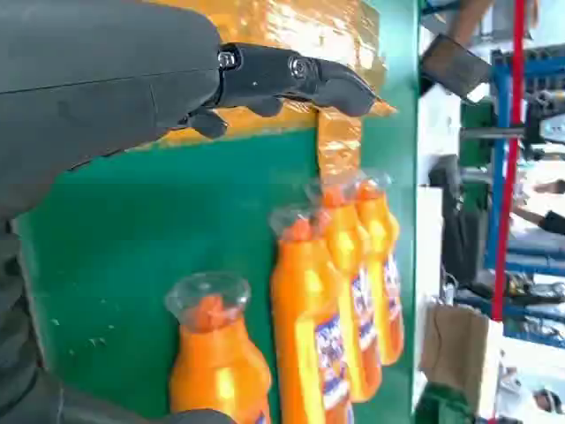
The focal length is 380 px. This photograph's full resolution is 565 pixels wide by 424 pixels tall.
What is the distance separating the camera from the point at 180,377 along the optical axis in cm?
29.0

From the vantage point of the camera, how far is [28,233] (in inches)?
8.19

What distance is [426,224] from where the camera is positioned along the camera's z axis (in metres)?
0.932

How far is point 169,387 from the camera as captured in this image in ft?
0.985

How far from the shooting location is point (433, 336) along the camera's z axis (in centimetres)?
107.7

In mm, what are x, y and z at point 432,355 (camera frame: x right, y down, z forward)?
(423, 406, 1069)

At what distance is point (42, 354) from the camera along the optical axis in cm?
21.8

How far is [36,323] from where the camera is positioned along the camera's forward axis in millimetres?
214

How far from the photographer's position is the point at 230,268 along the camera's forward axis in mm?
362

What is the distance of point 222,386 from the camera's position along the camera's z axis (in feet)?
0.935

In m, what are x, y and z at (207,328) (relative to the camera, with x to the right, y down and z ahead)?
(-0.057, 0.088, 0.284)

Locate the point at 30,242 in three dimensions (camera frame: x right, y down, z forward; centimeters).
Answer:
(-14.2, 1.7, 20.9)

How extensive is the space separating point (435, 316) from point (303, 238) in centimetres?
85.8
